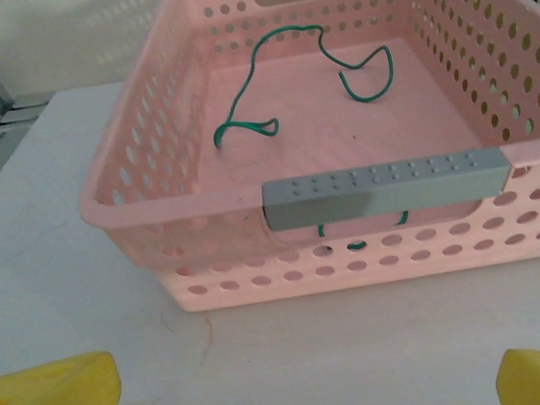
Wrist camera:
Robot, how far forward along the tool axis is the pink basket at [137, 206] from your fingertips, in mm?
about 48 mm
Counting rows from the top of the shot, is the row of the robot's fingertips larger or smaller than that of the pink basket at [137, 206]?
larger
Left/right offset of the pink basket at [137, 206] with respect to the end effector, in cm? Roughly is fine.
6 cm left
